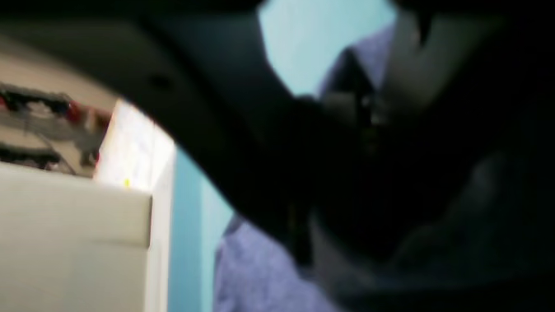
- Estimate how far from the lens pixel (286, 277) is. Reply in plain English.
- In camera coordinates, pixel (286, 277) has a depth of 27.8 cm.
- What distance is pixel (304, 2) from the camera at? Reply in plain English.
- Seen from the camera, pixel (304, 2) lies at a depth of 36.0 cm.
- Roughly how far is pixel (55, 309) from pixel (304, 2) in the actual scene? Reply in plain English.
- The estimated distance from pixel (304, 2) to pixel (55, 309) is 46.5 cm.
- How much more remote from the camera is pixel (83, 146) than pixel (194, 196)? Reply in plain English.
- Pixel (83, 146) is farther from the camera than pixel (194, 196) by 118.8 cm.
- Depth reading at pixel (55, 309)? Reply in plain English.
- From the lens, pixel (55, 309) is about 55.5 cm away.
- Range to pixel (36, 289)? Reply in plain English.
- Pixel (36, 289) appears at a camera distance of 55.8 cm.
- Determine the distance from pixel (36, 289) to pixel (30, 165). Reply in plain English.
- The estimated distance from pixel (30, 165) to pixel (36, 289) is 115.9 cm.
